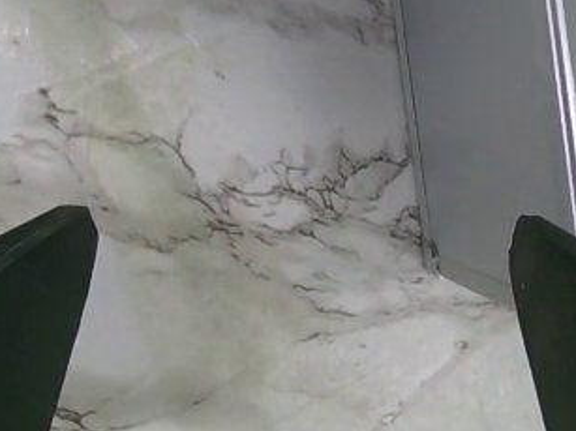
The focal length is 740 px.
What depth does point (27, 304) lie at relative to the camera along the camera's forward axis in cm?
12.2

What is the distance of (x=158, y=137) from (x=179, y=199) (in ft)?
0.08

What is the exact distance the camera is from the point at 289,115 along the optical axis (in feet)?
0.97

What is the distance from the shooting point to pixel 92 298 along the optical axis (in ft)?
0.95

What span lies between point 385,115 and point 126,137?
10.5 cm

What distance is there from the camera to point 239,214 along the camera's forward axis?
0.973 feet

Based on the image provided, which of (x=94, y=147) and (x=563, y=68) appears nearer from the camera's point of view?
(x=563, y=68)

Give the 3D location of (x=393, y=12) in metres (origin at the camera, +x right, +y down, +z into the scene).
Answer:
(0.044, -0.085, 0.300)

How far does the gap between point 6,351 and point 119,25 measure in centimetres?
19.0

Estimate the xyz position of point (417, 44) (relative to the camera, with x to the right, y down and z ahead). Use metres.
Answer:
(0.051, -0.068, 0.286)

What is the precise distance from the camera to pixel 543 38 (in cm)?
19.4

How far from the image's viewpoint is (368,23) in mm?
298

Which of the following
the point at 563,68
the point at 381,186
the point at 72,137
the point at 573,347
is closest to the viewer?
the point at 573,347

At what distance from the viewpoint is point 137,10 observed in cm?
27.9

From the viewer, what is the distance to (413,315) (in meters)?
0.32

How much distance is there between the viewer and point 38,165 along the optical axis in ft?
0.92

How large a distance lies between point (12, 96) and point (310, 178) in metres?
0.12

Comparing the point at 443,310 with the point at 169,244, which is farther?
the point at 443,310

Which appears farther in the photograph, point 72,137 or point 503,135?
point 72,137

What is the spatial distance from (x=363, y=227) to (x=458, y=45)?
9.2 centimetres

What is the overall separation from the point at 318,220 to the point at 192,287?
0.187 ft

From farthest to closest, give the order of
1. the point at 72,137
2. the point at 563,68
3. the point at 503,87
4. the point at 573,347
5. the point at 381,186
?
the point at 381,186, the point at 72,137, the point at 503,87, the point at 563,68, the point at 573,347

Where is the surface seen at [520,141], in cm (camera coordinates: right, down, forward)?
(6.9, -2.2, 21.3)
